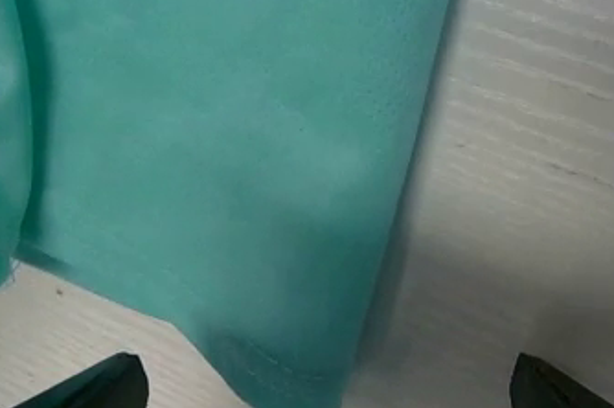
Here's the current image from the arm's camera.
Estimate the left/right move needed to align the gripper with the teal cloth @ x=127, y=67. 45 millimeters to the left to line up with the teal cloth @ x=127, y=67.
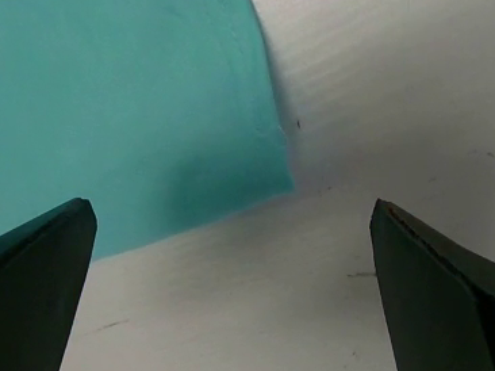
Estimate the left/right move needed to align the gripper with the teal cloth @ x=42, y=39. 73 millimeters to the left to line up with the teal cloth @ x=42, y=39.
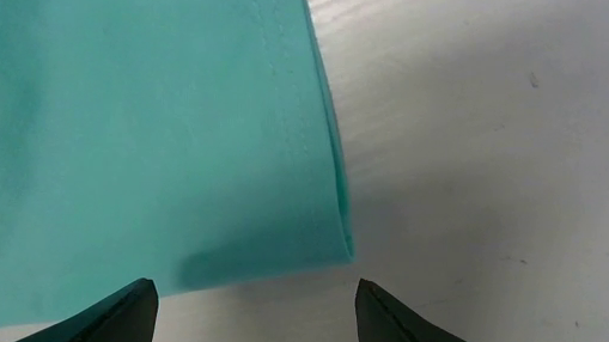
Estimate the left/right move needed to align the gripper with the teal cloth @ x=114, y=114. 50 millimeters to the left to line up with the teal cloth @ x=114, y=114.
